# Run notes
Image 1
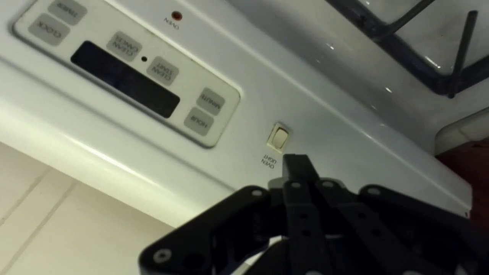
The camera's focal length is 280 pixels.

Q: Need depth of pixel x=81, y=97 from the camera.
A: approximately 177 millimetres
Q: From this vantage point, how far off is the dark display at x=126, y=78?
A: approximately 191 millimetres
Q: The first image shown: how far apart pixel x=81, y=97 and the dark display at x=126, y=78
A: approximately 31 millimetres
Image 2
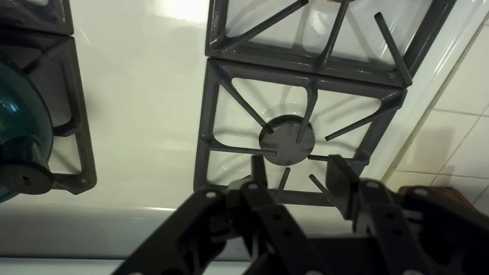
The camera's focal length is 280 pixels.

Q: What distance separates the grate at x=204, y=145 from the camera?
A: approximately 376 millimetres
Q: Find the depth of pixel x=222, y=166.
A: approximately 433 millimetres
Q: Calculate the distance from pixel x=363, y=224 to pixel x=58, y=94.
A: approximately 354 millimetres
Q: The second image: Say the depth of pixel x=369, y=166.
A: approximately 436 millimetres
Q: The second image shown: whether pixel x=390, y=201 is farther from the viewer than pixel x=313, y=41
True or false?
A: false
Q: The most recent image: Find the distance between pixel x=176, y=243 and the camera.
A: approximately 91 millimetres
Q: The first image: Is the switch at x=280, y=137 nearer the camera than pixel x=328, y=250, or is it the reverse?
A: pixel x=328, y=250
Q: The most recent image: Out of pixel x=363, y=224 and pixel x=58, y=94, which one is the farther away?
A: pixel x=58, y=94
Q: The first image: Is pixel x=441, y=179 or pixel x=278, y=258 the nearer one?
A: pixel x=278, y=258
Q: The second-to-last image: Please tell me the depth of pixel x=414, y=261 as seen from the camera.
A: approximately 75 millimetres
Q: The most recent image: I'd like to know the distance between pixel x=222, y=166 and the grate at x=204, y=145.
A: approximately 69 millimetres
